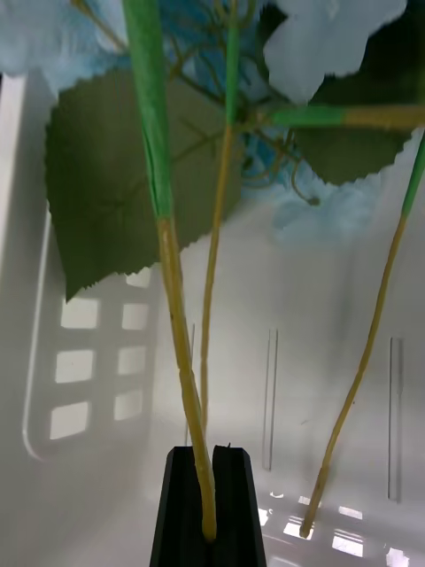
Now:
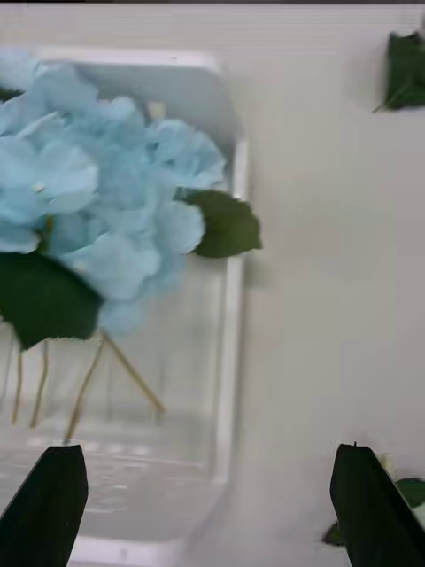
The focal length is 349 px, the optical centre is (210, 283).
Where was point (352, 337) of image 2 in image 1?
out of view
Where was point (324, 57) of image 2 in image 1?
out of view
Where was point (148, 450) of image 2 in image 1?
out of view
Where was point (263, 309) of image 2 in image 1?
out of view
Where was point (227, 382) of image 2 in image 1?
out of view
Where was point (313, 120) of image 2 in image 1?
out of view
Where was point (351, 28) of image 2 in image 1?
out of view
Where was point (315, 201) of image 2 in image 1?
out of view
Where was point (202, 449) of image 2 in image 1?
out of view
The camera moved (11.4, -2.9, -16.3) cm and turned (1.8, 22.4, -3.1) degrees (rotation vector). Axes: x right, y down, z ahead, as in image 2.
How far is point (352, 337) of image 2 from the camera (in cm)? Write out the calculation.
Same point in image 1: out of view, so can't triangulate
Estimated depth ≈ 35.1 cm
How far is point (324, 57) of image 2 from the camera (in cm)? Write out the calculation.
Same point in image 1: out of view, so can't triangulate
Estimated depth ≈ 40.6 cm
